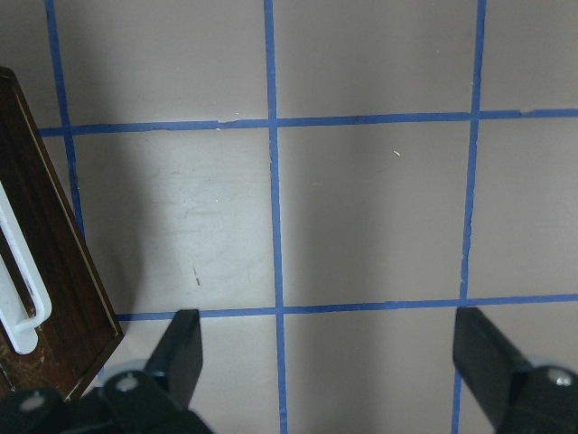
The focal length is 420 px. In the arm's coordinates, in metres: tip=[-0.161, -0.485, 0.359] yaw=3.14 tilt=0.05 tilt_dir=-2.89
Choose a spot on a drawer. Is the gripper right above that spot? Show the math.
Drawer: at (68, 270)
Going straight down, the gripper lands at: (298, 191)
Error right in the image ≈ -0.254 m
Error up in the image ≈ -0.074 m
Image right, in the arm's axes = (cos(yaw), sin(yaw)) = (cos(3.14), sin(3.14)) = (-1.000, 0.002)
Image up, in the arm's axes = (-sin(yaw), cos(yaw)) = (-0.002, -1.000)
Move = error right · image right + error up · image up = -0.254 · (-1.000, 0.002) + (-0.074) · (-0.002, -1.000) = (0.254, 0.073) m
Goal = tip + move = (-0.161, -0.485) + (0.254, 0.073) = (0.093, -0.412) m
Length of the move = √(0.254² + 0.073²) = 0.264 m
Lined up (within 0.02 m)? 0.264 ≥ 0.02, so no
